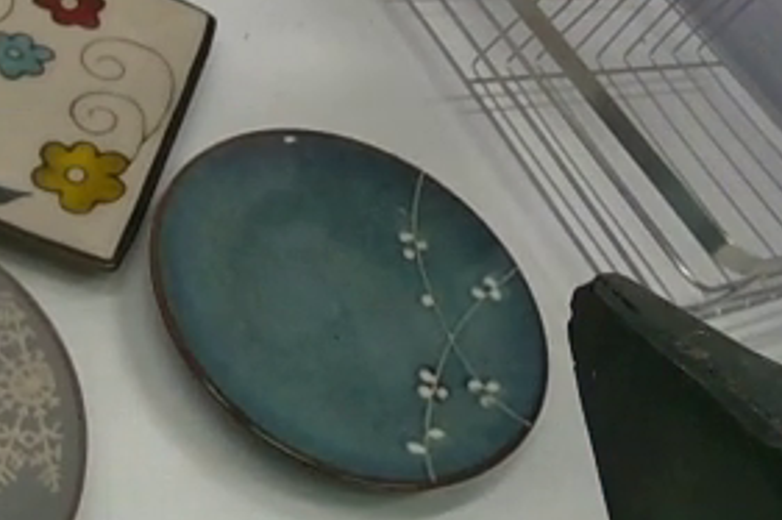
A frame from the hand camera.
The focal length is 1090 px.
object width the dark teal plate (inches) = 8.2
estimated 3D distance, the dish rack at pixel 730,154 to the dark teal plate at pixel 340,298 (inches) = 15.7
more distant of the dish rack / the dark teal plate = dish rack
